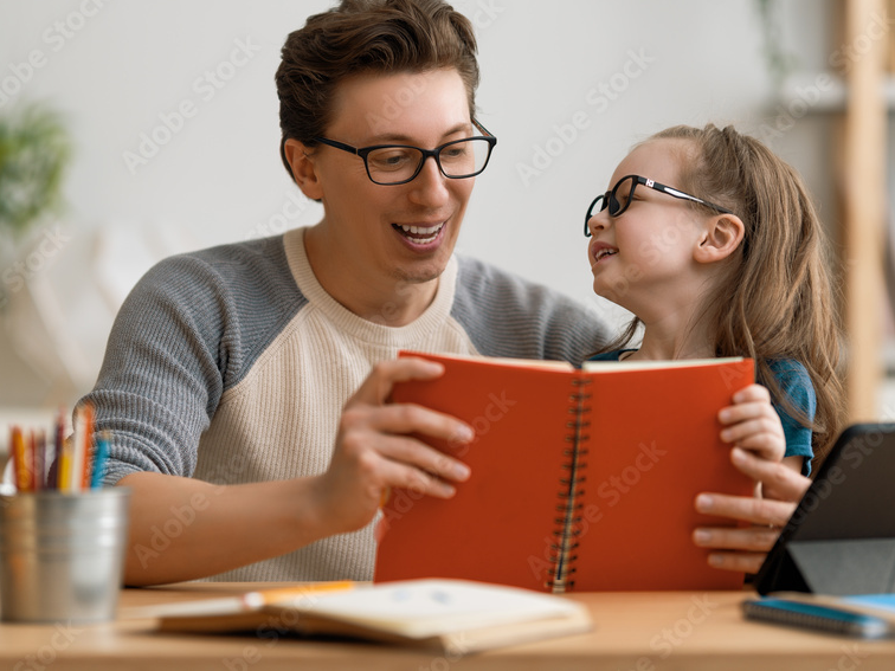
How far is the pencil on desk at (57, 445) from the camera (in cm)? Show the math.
Endpoints: (62, 411), (52, 489)
Physical size ≈ 7.0 cm
Size in pixels = √((62 - 52)² + (489 - 411)²) = 79 px
Focal length ≈ 3490 px
Distance = focal length × physical size / size in pixels = 3490 × 7.0 / 79 = 309.2 cm
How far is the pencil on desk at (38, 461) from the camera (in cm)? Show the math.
Endpoints: (39, 431), (39, 490)
Physical size ≈ 5.2 cm
Size in pixels = 490 - 431 = 59 px
Distance = focal length × physical size / size in pixels = 3490 × 5.2 / 59 = 307.6 cm
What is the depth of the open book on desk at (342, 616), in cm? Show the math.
Endpoints: (152, 616), (589, 616)
Physical size ≈ 37.2 cm
Size in pixels = 589 - 152 = 437 px
Distance = focal length × physical size / size in pixels = 3490 × 37.2 / 437 = 297.1 cm
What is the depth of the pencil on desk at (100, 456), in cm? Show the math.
Endpoints: (104, 431), (98, 488)
Physical size ≈ 5.2 cm
Size in pixels = √((104 - 98)² + (488 - 431)²) = 57 px
Distance = focal length × physical size / size in pixels = 3490 × 5.2 / 57 = 318.4 cm
